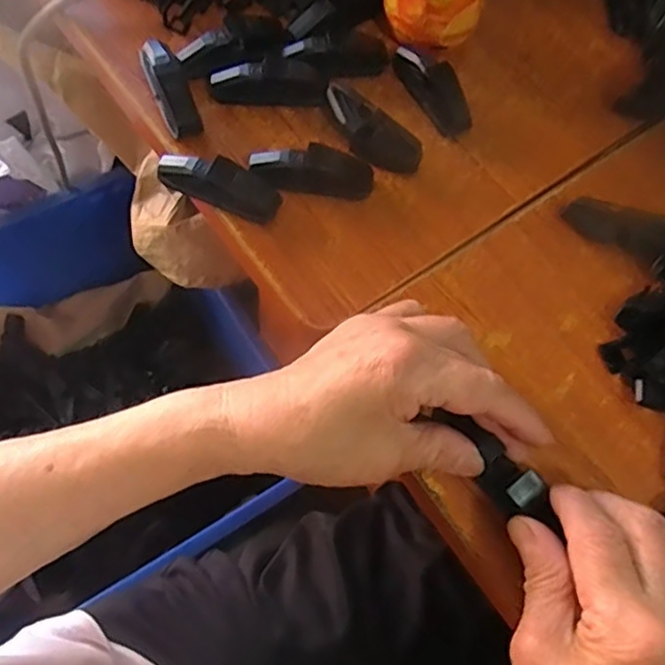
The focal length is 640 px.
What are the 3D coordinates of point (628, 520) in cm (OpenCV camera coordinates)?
(13.1, 8.3, 28.2)

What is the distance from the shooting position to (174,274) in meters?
0.588

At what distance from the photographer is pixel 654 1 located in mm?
455

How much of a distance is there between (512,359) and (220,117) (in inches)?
9.27

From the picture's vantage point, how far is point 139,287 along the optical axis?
0.865 m

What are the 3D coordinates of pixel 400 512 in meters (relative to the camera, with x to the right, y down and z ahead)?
(0.046, 0.122, 0.430)

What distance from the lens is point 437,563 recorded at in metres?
0.399

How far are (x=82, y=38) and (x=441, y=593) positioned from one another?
1.423ft

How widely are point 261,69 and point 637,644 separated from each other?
0.360 m

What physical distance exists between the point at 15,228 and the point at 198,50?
1.300 feet

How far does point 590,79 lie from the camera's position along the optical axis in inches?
17.85

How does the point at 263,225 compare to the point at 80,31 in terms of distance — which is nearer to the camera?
the point at 263,225

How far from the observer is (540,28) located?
1.546 ft

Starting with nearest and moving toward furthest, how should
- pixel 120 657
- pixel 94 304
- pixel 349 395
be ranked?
pixel 349 395 → pixel 120 657 → pixel 94 304

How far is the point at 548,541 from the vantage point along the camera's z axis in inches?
11.49

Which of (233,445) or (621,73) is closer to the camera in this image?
(233,445)

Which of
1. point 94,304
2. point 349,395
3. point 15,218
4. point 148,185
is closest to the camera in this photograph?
point 349,395

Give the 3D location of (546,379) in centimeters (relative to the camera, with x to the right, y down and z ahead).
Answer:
(12.1, 2.6, 35.9)

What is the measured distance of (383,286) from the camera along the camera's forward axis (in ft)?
1.210

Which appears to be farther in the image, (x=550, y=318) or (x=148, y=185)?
(x=148, y=185)

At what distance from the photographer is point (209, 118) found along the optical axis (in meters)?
0.403

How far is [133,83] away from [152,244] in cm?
18.2

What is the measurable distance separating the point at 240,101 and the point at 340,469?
0.819 ft
